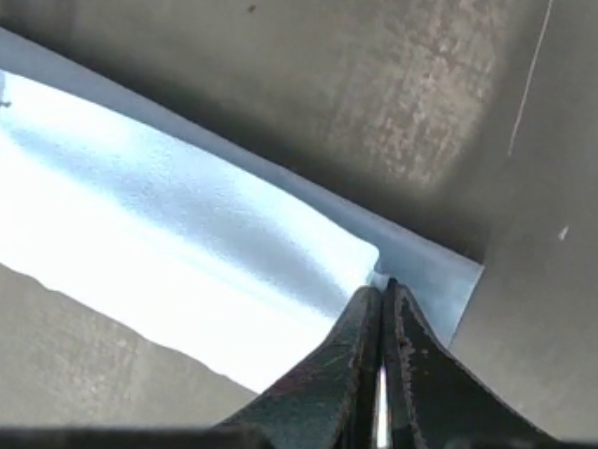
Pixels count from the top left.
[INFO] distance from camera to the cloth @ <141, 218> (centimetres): 17.6
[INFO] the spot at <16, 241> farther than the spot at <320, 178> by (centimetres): 4.9
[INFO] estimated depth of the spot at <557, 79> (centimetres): 13.2
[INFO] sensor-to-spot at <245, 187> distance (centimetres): 16.4
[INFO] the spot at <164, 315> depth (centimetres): 20.2
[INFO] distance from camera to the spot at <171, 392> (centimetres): 21.6
